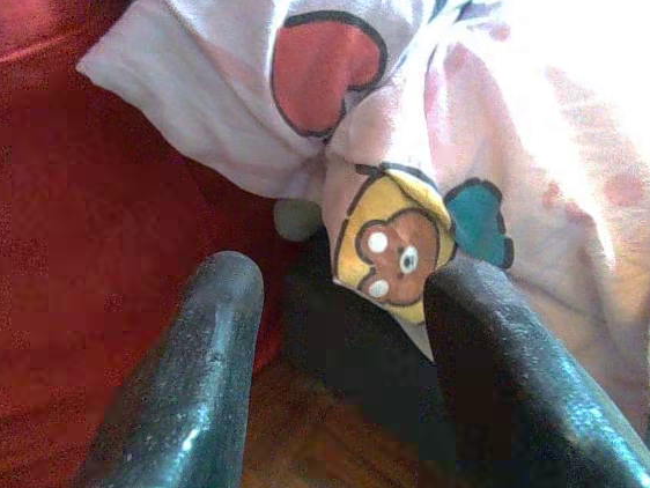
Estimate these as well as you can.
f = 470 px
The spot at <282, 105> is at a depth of 23.3 centimeters.
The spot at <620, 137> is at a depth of 21.0 centimeters.
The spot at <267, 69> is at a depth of 21.5 centimeters.
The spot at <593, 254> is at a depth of 20.3 centimeters.
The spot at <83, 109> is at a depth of 23.3 centimeters.
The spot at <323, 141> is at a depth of 26.0 centimeters.
